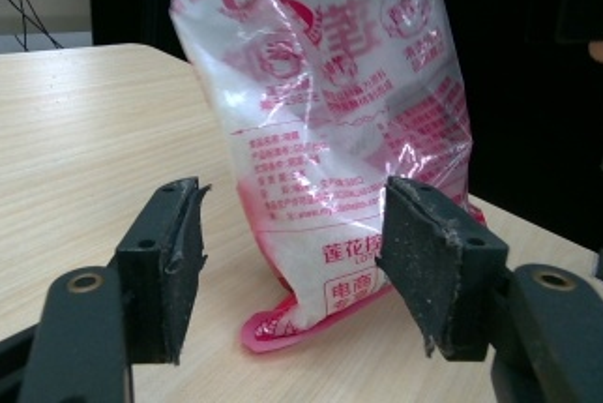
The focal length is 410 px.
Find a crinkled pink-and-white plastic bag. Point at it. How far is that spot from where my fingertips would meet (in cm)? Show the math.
Where the fingertips would meet: at (296, 205), depth ≈ 11.4 cm
Crinkled pink-and-white plastic bag: at (334, 122), depth ≈ 17.3 cm
Forward = object depth − fingertip depth = 17.3 − 11.4 = 5.9 cm
Right of the fingertips ≈ 2.1 cm
Down from the fingertips ≈ -3.1 cm
Distance = √(forward² + right² + down²) = √(5.9² + 2.1² + (-3.1)²) = 7.0 cm
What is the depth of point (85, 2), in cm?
150.1
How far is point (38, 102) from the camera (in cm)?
34.7
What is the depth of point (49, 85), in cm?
38.1
